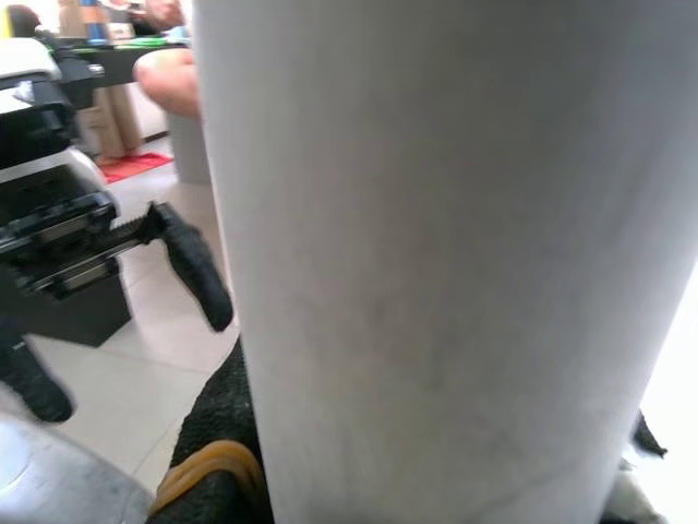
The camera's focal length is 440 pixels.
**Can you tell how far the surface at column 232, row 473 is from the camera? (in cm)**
The camera is 6.3cm from the surface at column 232, row 473.

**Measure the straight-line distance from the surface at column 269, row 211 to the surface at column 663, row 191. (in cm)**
Roughly 4.5cm in a straight line.

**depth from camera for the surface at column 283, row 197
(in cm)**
The camera is 5.3cm from the surface at column 283, row 197.

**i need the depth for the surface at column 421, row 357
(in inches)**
Approximately 2.1in.

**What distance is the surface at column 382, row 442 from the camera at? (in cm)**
The surface at column 382, row 442 sits about 6.0cm away.

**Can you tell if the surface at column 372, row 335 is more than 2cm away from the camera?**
Yes.

